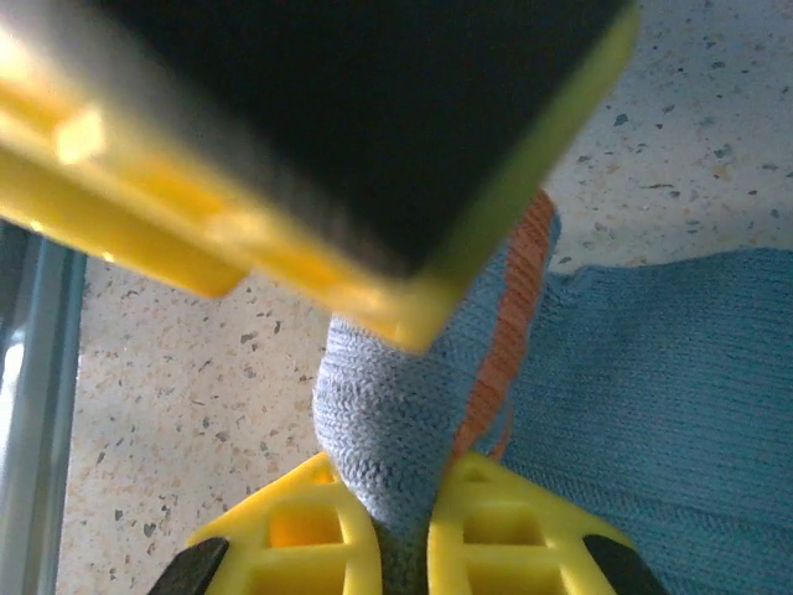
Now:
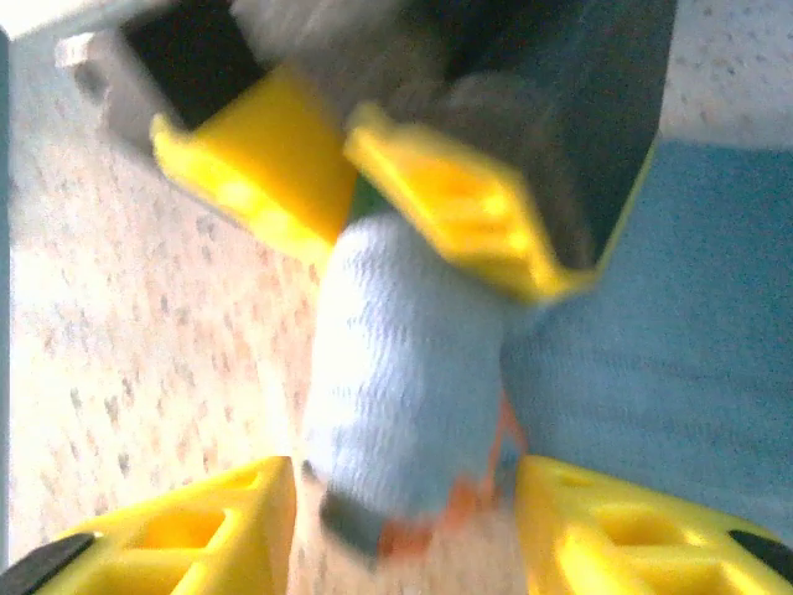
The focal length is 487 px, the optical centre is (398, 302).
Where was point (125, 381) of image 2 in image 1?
[165, 504]
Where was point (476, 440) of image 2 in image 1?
moved
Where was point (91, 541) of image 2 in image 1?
on the gripper
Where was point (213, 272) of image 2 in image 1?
[253, 393]
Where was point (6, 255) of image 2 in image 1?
[76, 360]
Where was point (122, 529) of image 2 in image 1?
on the gripper
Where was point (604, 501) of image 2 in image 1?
on the gripper
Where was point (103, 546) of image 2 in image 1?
on the gripper
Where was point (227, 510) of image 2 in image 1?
on the gripper
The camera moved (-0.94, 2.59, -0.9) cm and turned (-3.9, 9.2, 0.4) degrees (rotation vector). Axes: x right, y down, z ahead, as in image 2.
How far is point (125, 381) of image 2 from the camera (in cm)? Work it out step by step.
In image 1: (165, 504)
Lens distortion: small
Without the rotation = (165, 504) rotated by (3.9, -9.2, -0.4) degrees = (70, 485)
Disparity in y = 485 − 381 = 104 px
Pixels from centre = 485 − 302 = 183 px
Depth = (focal length × move down − pixels from centre × move ahead) / disparity = (487 × 2.59 − 183 × (-0.9)) / 104 = (1261.33 − (-164.7)) / 104 = 1426.03 / 104 = 13.7 cm
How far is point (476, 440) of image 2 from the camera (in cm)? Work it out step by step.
In image 1: it moved, so can't triangulate
Depth ≈ 7.6 cm
